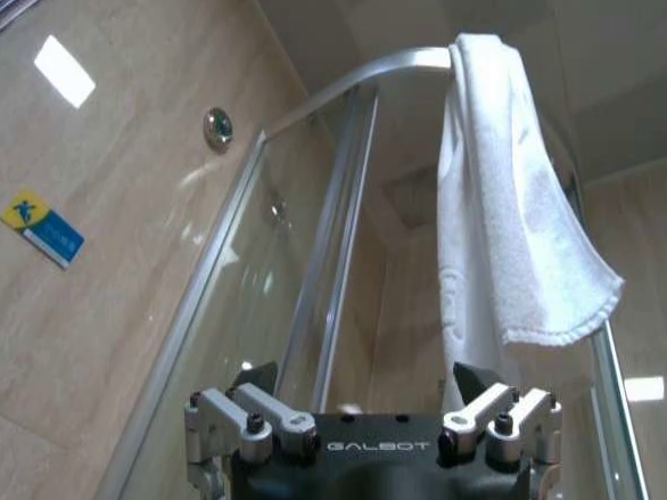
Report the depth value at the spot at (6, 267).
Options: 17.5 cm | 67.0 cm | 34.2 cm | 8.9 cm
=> 67.0 cm
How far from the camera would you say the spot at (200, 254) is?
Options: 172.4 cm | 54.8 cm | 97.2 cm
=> 97.2 cm
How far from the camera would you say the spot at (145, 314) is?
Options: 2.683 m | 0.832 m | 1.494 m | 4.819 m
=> 0.832 m
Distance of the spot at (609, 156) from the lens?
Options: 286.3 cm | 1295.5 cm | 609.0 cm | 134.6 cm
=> 134.6 cm
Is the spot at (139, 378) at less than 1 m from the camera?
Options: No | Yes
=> Yes
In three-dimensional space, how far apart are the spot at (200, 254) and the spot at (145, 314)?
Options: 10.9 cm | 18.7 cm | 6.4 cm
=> 18.7 cm
